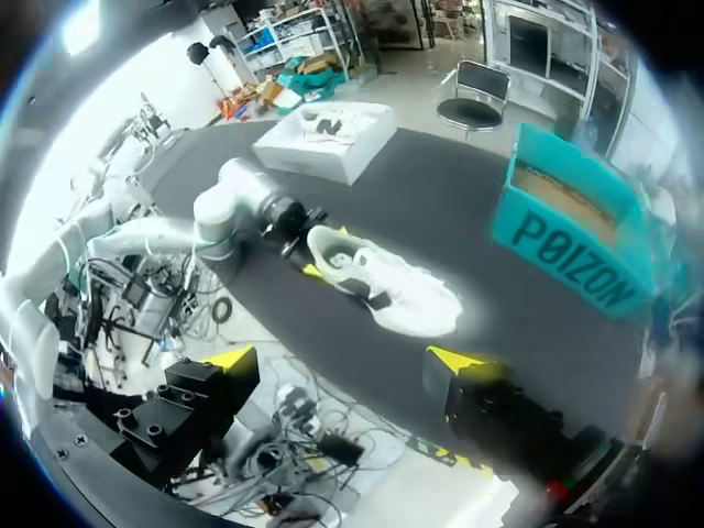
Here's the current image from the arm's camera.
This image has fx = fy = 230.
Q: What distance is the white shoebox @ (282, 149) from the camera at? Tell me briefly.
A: It's roughly 0.591m from the lens.
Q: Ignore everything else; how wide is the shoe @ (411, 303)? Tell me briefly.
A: 0.093m or so.
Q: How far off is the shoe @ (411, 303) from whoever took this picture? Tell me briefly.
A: About 0.339m.
